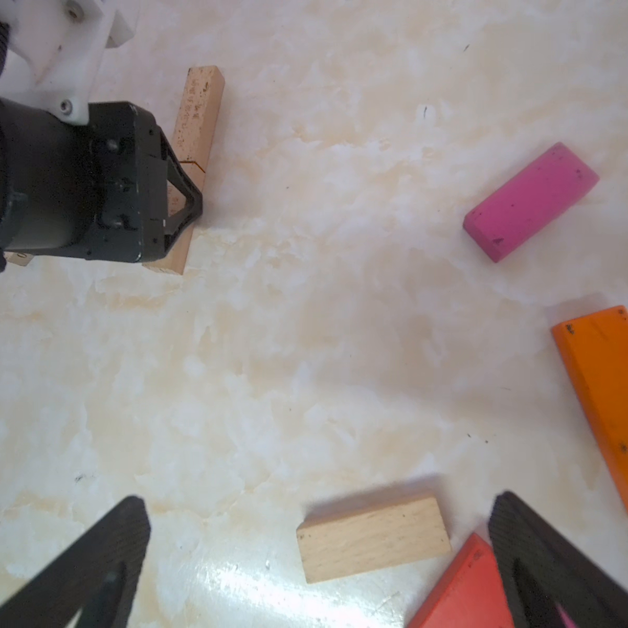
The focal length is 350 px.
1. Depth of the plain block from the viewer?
18 cm.
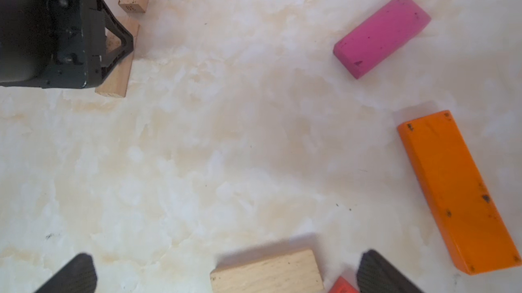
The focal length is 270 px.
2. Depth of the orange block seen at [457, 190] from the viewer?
17 cm.
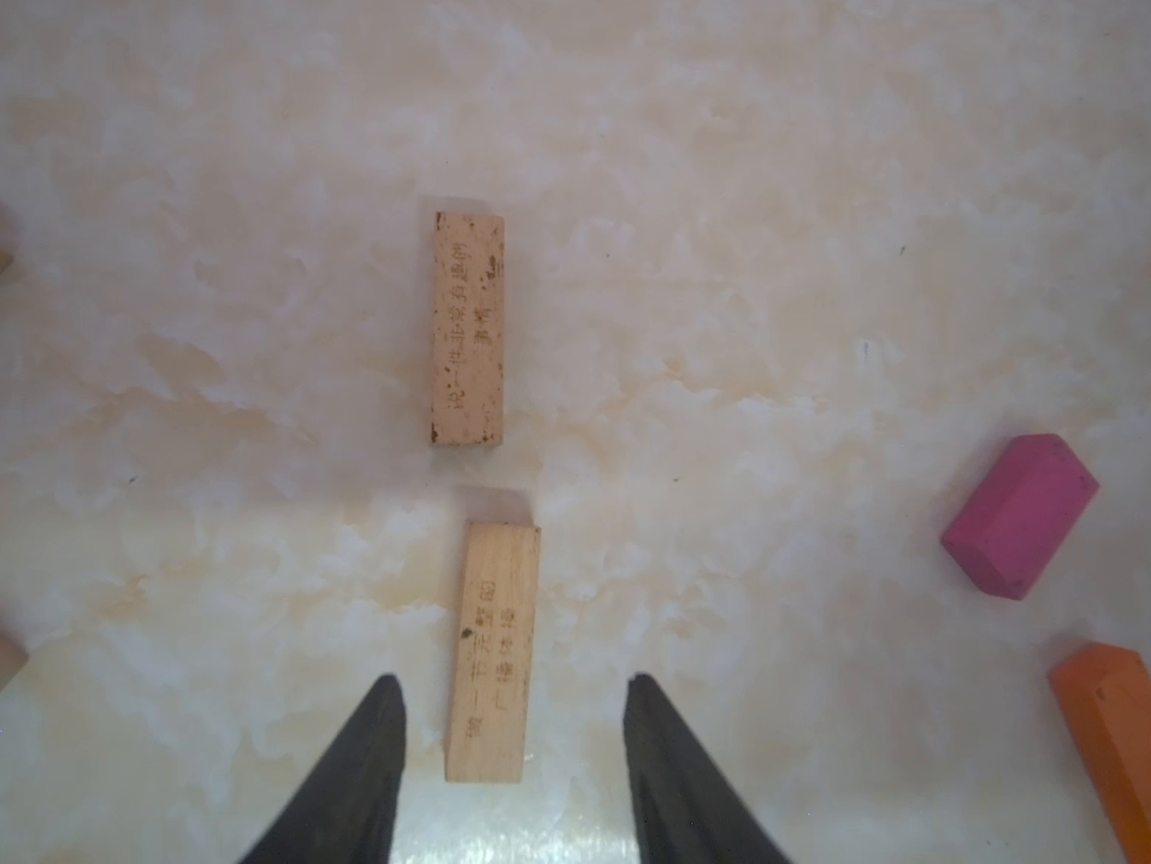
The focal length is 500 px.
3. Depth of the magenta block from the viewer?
19 cm.
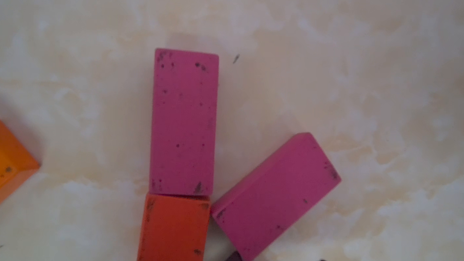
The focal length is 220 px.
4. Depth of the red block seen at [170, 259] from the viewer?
10 cm.
